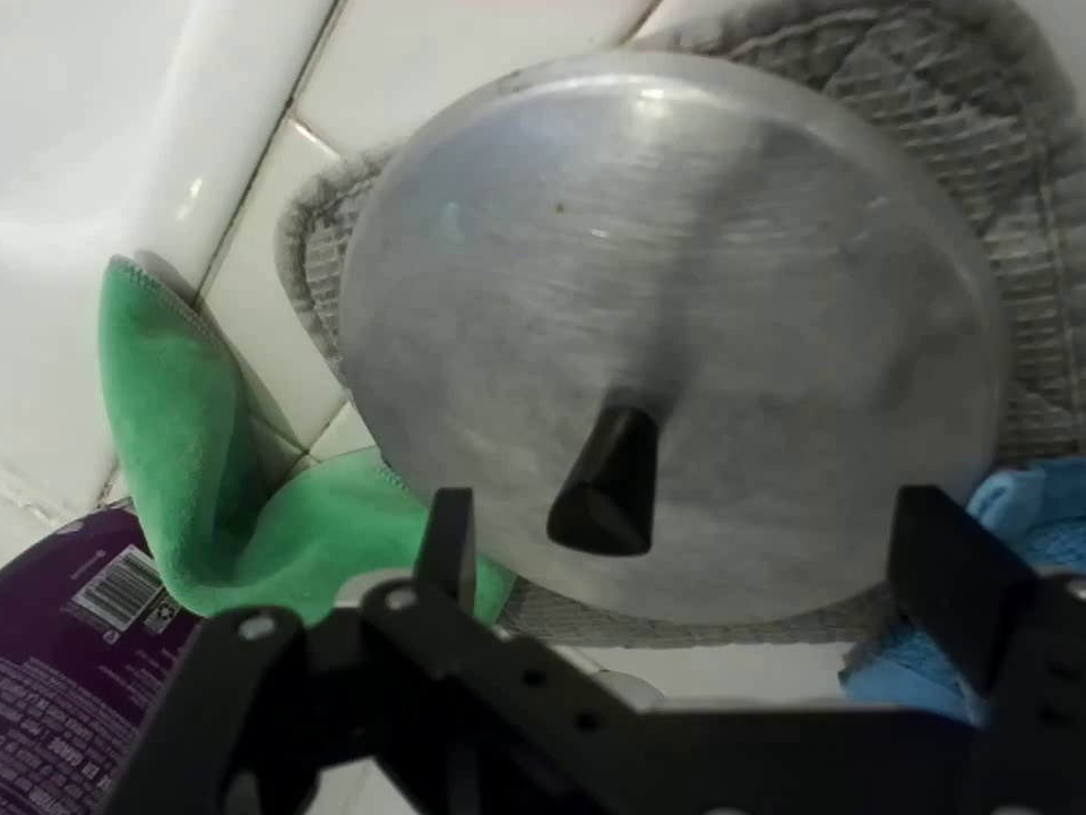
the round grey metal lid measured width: 5.6 inches.
